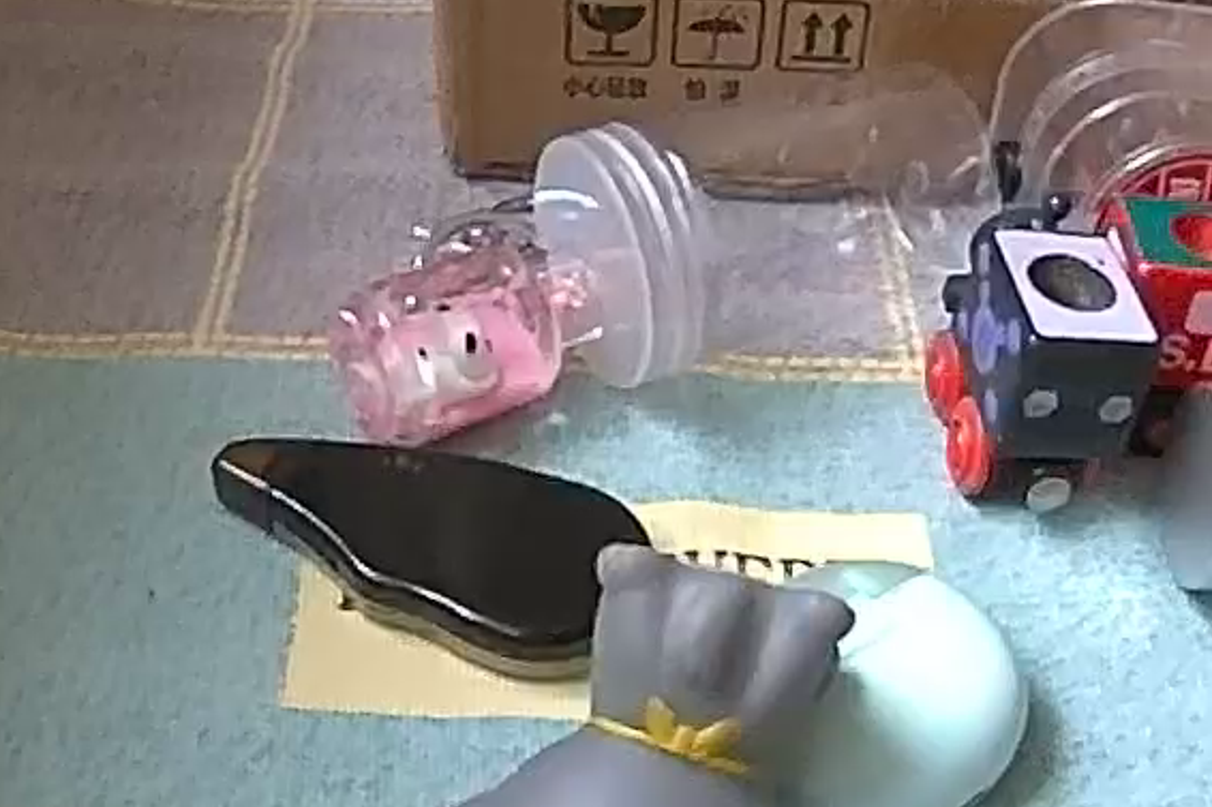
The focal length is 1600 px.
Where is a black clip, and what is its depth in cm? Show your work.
Location: (422, 542)
Endpoints: (377, 624), (451, 451)
Size in pixels = sqrt((451 - 377)^2 + (624 - 451)^2) = 188 px
Real size ≈ 3.6 cm
Distance = focal length * real size / size in pixels = 1600 * 3.6 / 188 = 30.6 cm
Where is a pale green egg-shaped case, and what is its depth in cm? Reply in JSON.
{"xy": [904, 713], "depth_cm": 24.5}
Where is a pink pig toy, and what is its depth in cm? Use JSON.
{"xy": [444, 349], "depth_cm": 30.3}
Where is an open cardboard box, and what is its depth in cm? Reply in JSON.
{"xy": [915, 7], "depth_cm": 33.5}
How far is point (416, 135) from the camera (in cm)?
38.9
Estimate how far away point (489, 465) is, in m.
0.295
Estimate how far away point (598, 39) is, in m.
0.343
